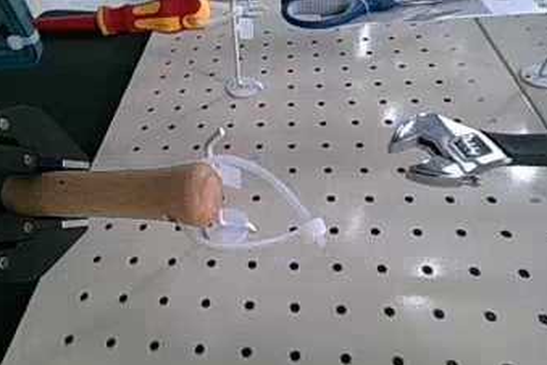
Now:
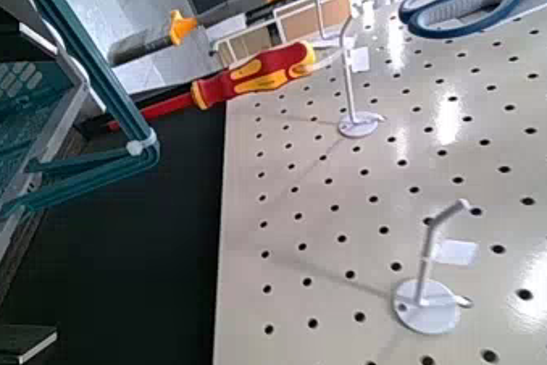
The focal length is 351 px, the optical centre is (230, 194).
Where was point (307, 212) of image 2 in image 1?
[174, 146]
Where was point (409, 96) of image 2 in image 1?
[291, 75]
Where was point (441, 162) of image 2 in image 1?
[287, 130]
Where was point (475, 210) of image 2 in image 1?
[292, 170]
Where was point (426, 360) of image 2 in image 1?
[211, 262]
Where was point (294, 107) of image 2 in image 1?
[201, 60]
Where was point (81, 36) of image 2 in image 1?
out of view
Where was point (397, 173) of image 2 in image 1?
[253, 131]
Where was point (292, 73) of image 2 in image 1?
[186, 23]
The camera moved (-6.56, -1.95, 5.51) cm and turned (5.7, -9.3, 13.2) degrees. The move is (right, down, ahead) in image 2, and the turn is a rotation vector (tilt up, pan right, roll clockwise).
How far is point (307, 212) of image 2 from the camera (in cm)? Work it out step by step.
In image 1: (174, 146)
Lens distortion: small
With the camera's turn undone = (174, 146) rotated by (-5.7, 9.3, -13.2) degrees = (226, 189)
Shift in x = 226 − 307 = -81 px
Pixels from centre = 226 − 230 = -4 px
Depth = (focal length × move right − pixels from centre × move ahead) ÷ shift = (351 × (-6.56) − (-4) × 5.51) ÷ (-81) = (-2302.56 − (-22.04)) ÷ (-81) = -2280.52 ÷ (-81) = 28.2 cm
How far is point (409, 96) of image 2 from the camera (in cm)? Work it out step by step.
In image 1: (291, 75)
Lens distortion: small
With the camera's turn undone = (291, 75) rotated by (-5.7, 9.3, -13.2) degrees = (323, 92)
Shift in x = 323 − 409 = -86 px
Pixels from centre = 323 − 230 = 93 px
Depth = (focal length × move right − pixels from centre × move ahead) ÷ shift = (351 × (-6.56) − 93 × 5.51) ÷ (-86) = (-2302.56 − 512.43) ÷ (-86) = -2814.99 ÷ (-86) = 32.7 cm
